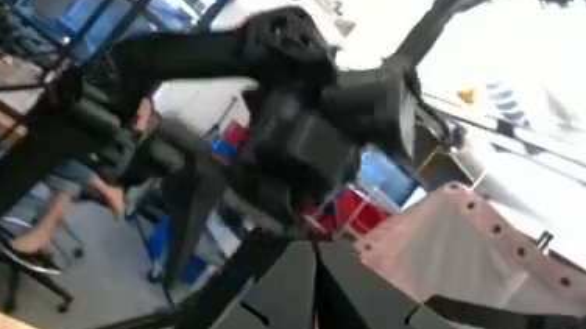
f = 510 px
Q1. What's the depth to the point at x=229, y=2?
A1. about 3.52 m

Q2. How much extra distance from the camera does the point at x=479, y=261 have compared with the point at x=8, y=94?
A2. about 0.28 m

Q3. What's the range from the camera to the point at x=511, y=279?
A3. about 1.62 m

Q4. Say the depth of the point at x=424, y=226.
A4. about 1.99 m

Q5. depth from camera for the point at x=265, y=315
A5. about 0.07 m

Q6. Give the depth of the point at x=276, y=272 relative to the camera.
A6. about 0.09 m

